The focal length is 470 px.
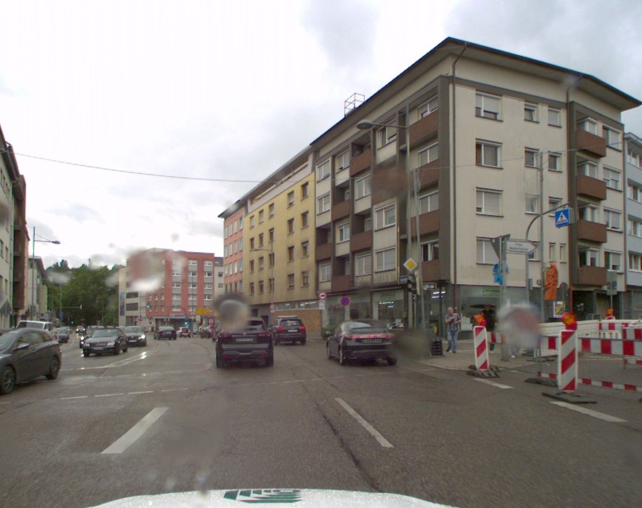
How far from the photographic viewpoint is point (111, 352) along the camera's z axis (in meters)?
21.9

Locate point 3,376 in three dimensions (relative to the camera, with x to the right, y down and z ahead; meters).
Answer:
(-6.90, 2.58, 9.07)

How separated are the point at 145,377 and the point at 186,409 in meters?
5.05

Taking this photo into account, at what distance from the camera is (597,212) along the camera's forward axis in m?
35.6

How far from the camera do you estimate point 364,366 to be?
14.3 meters

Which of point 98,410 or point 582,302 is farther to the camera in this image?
point 582,302

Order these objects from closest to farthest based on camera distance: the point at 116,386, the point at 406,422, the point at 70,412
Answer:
the point at 406,422 < the point at 70,412 < the point at 116,386

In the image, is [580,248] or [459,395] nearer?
[459,395]

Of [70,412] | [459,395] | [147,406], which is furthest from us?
[459,395]

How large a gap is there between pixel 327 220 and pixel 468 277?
596 inches

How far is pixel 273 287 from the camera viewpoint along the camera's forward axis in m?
52.0

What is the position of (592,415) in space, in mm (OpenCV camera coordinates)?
(3751, 2277, 6974)

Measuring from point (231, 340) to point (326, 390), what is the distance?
489cm

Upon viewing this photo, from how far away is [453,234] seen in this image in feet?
94.3

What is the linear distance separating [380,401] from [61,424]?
5250 mm

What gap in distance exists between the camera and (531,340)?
10.9 m

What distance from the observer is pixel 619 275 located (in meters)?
30.4

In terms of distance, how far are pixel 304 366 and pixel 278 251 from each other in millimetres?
36783

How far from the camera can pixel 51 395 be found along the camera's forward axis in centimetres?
895

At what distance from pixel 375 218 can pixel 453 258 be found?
8.03m

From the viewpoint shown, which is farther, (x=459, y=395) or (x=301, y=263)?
(x=301, y=263)

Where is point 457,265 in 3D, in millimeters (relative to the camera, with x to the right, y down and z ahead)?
(7621, 773, 28540)

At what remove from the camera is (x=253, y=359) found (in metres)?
13.7
